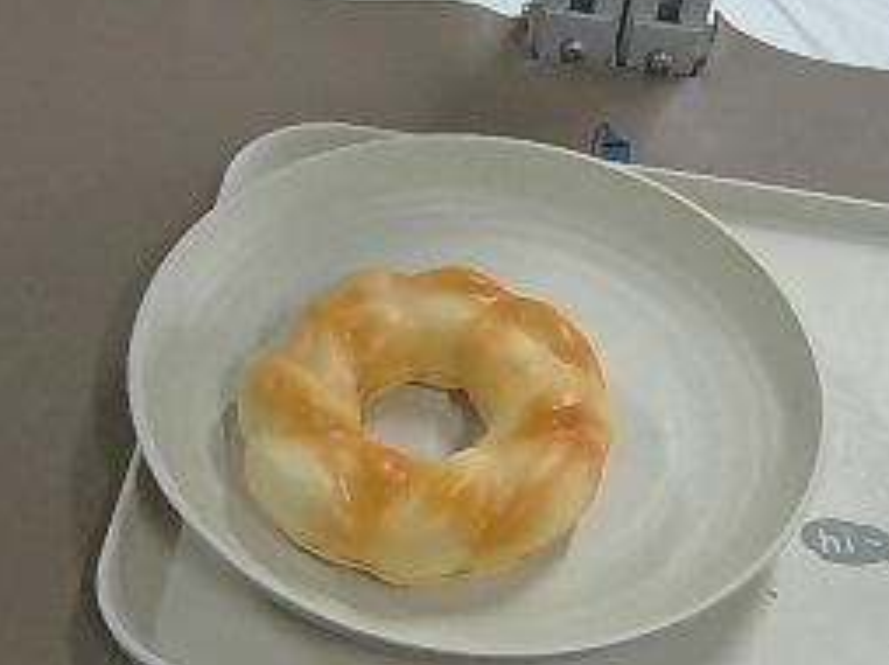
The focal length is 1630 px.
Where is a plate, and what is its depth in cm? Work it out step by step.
Pixel: (698, 341)
Endpoints: (131, 397), (820, 397)
Size in pixels = 820 - 131 = 689 px
Real size ~ 19.6 cm
Distance = focal length * real size / size in pixels = 1630 * 19.6 / 689 = 46.4 cm
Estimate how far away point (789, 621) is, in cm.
45.2
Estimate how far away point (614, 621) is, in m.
0.429
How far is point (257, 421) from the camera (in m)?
0.439
